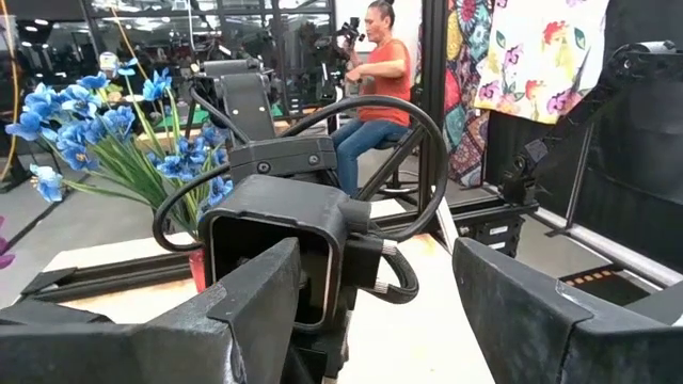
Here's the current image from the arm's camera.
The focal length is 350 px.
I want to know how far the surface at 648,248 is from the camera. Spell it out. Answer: one thousand eight hundred seventy-four millimetres
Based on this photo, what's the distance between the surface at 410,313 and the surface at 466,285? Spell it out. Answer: four hundred fifty-seven millimetres
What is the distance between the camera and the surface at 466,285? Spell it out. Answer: ninety-six millimetres
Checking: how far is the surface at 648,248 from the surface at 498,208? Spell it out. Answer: one thousand seven hundred thirty-three millimetres
